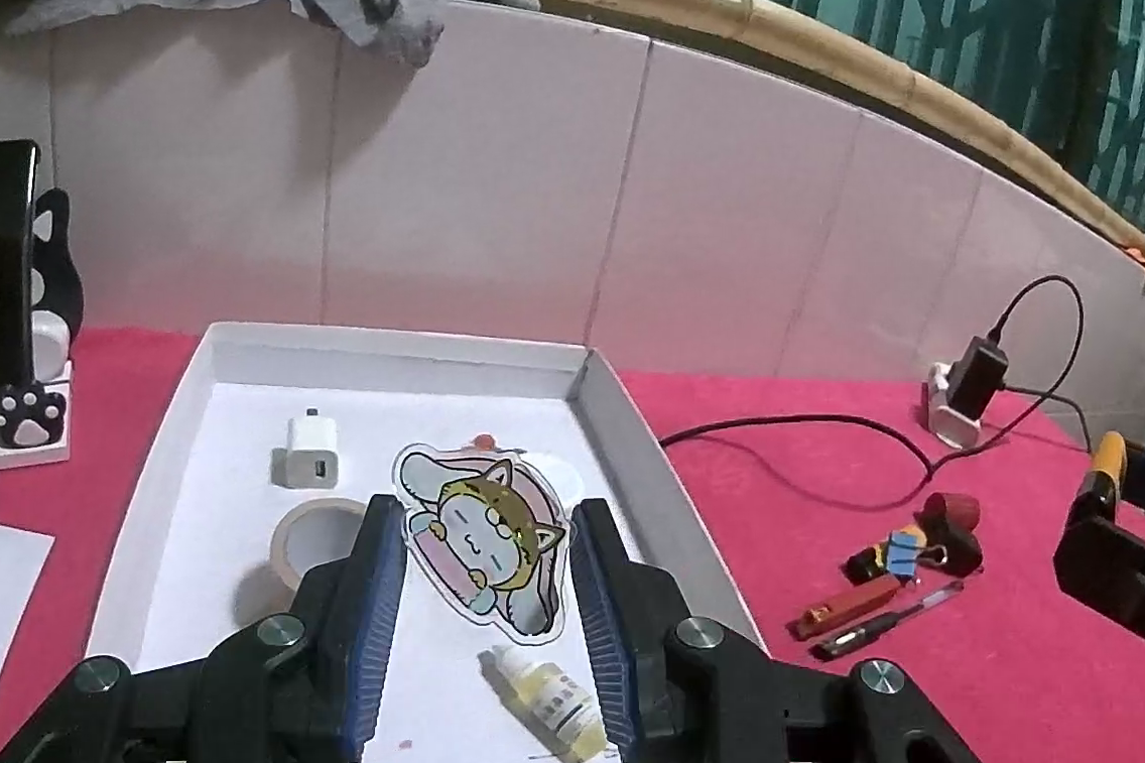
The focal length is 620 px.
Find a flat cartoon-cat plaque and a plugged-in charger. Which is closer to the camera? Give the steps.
Flat cartoon-cat plaque: at (482, 536), depth ≈ 11.1 cm
Plugged-in charger: at (978, 374), depth ≈ 43.3 cm
Comparison: 11.1 < 43.3
Closer: flat cartoon-cat plaque
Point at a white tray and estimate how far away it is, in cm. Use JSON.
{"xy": [624, 415], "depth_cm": 36.2}
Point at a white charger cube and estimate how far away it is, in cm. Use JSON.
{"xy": [310, 461], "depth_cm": 29.9}
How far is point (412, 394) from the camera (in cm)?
39.8
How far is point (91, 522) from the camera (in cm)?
25.7
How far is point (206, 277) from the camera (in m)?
0.391
